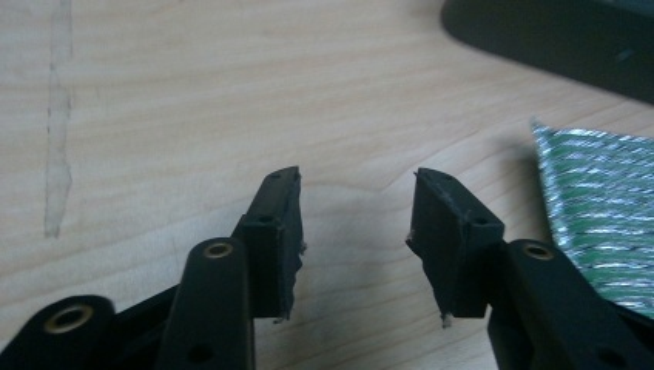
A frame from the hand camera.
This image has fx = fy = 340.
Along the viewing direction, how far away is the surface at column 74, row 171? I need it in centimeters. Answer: 12.9
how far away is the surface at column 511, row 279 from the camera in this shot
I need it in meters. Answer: 0.064
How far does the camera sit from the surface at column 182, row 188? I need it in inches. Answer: 5.1
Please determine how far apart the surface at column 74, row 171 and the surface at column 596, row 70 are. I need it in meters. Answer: 0.244
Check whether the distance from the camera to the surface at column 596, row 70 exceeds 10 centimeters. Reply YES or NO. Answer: YES.
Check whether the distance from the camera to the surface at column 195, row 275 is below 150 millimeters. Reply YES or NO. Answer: YES.
